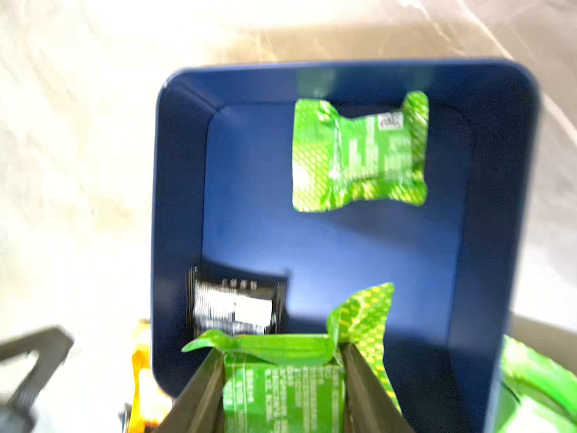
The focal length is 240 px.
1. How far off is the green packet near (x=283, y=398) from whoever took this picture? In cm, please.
6.9 centimetres
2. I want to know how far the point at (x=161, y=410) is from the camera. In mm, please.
214 millimetres
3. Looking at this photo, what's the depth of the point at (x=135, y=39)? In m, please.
0.200 metres
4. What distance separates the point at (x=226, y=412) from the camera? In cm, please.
6.9 centimetres
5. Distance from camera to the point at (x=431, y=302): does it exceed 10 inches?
No
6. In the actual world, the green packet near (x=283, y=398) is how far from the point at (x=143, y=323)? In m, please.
0.201 metres
